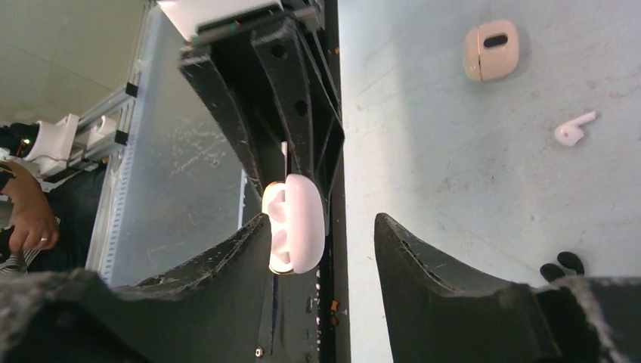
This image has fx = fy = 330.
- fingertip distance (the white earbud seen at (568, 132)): 0.215 meters
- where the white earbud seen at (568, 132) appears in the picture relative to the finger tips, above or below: above
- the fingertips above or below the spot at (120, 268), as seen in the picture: above
